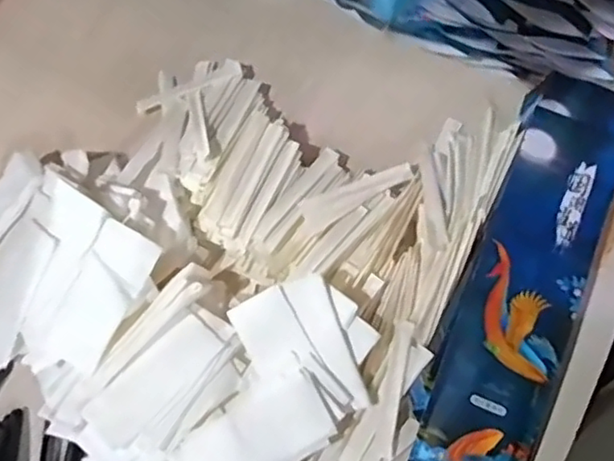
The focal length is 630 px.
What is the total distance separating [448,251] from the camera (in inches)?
17.42

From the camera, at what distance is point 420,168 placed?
0.48 metres

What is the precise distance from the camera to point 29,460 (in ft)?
1.51

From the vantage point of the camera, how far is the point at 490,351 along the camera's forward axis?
0.41 meters

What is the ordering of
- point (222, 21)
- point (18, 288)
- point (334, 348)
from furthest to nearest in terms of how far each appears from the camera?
point (222, 21), point (18, 288), point (334, 348)

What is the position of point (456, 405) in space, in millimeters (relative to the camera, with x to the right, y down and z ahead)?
(98, 114, 401)

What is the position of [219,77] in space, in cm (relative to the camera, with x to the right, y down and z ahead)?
(-7.0, -12.4, 52.4)

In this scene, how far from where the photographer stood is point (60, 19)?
23.32 inches

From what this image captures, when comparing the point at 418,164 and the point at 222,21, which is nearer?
the point at 418,164

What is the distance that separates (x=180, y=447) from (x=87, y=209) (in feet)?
0.56

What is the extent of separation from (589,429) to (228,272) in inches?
11.12

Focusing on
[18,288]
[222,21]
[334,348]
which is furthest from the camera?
[222,21]

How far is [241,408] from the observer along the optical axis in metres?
0.42

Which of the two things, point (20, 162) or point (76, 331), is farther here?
point (20, 162)

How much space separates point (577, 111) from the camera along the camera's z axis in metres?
0.46

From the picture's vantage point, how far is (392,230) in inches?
17.88

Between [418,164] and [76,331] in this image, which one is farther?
[418,164]

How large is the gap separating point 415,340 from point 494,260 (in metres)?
0.08

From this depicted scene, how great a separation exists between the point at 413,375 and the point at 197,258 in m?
0.18

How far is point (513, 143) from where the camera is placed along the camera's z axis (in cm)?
46.1

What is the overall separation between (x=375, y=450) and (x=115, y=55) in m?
0.41

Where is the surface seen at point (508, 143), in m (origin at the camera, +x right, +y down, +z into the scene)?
(0.155, -0.067, 0.471)
